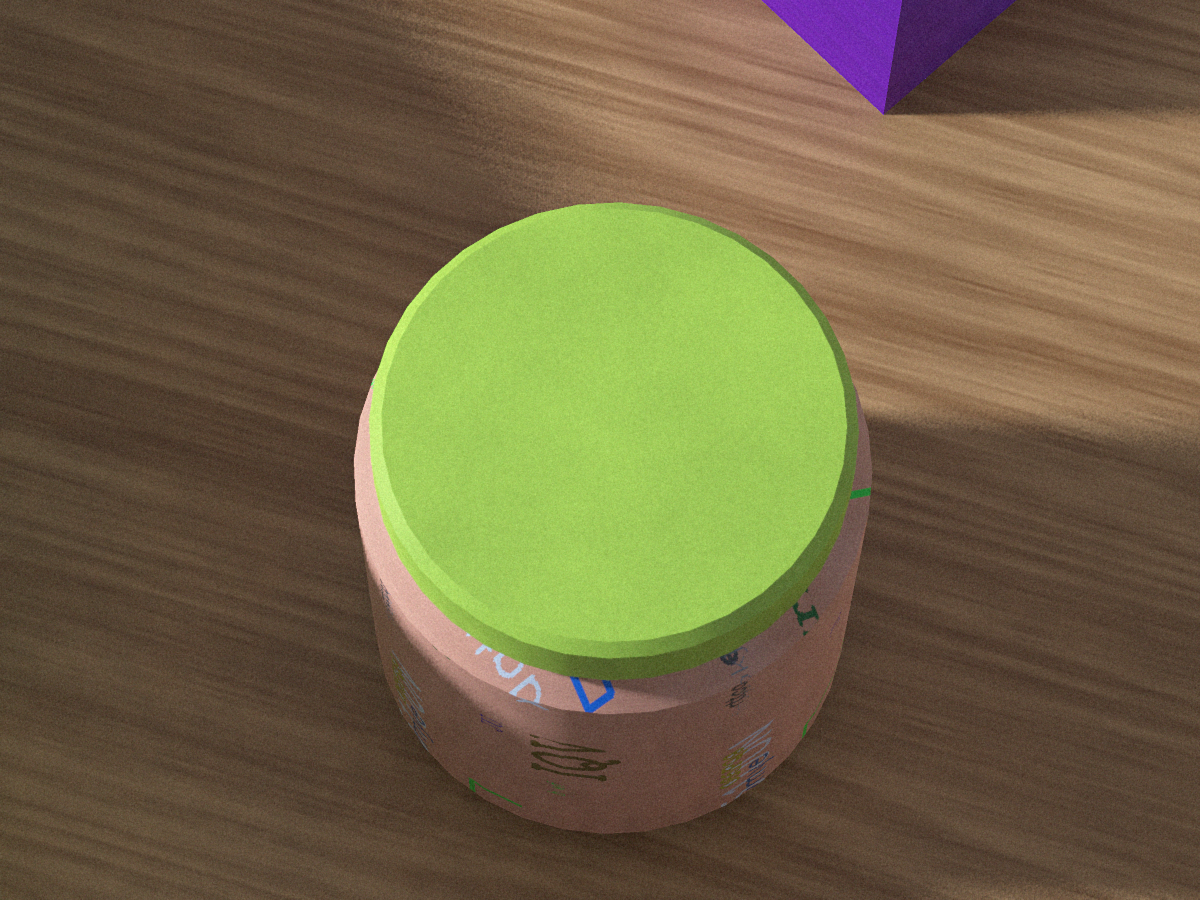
Looking at the surface at column 52, row 101 and the jar at column 612, row 515, what sits nearer the lens is the jar at column 612, row 515.
The camera sees the surface at column 727, row 659 at a depth of 24.4 inches.
In the comparison between the surface at column 382, row 436 and the surface at column 44, row 389, the closer to the camera is the surface at column 382, row 436.
The range from the camera to the surface at column 850, row 459 is 24.2 inches.
From the lens, the surface at column 1060, row 631 is about 27.8 inches away.
